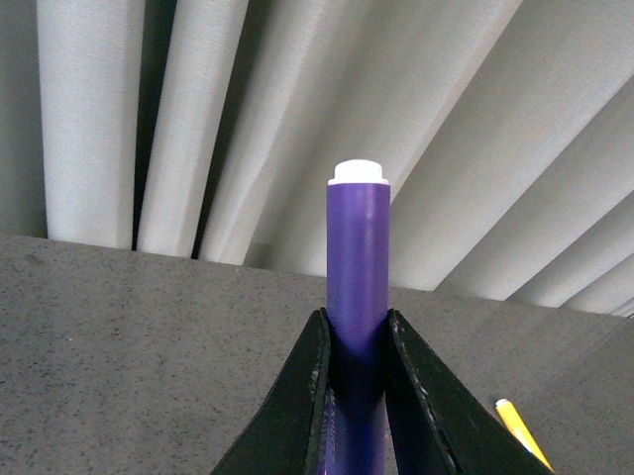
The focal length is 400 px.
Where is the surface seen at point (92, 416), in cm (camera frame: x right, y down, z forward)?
(-15.0, 11.6, 26.2)

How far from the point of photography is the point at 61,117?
0.934ft

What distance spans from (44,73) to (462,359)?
473 mm

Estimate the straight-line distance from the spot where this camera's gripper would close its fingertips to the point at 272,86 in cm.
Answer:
24.0

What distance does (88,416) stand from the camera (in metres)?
0.26

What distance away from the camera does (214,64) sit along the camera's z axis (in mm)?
273

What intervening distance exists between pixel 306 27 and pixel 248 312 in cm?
24.9

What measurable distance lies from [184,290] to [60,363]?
11.6cm

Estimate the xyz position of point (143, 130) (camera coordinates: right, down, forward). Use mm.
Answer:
(-142, -92, 320)

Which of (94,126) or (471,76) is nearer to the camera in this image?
(94,126)

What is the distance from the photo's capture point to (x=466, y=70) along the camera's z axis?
0.30 meters

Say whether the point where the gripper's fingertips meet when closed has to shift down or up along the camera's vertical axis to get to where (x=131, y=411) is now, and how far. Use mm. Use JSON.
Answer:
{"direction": "down", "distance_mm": 96}

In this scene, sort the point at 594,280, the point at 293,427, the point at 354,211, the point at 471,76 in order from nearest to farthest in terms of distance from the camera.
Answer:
the point at 293,427 → the point at 354,211 → the point at 471,76 → the point at 594,280

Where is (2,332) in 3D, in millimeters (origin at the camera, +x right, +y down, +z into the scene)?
(-225, 64, 281)

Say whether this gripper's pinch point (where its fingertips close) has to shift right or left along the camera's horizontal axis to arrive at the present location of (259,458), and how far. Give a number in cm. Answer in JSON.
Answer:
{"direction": "left", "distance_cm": 1.7}

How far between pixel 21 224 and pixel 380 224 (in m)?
0.41

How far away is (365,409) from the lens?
8.9 cm

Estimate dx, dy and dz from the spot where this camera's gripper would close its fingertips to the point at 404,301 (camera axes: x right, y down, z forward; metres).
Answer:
(0.100, 0.051, 0.391)

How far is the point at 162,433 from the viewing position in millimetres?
271

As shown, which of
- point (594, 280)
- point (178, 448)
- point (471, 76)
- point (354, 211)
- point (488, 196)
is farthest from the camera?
point (594, 280)

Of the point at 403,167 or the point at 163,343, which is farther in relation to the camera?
the point at 403,167

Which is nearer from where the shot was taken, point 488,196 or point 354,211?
point 354,211

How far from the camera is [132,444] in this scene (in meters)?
0.26

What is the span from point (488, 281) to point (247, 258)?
1.133 ft

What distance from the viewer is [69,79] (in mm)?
266

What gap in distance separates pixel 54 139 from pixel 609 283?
0.78 metres

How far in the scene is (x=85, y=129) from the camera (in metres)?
0.29
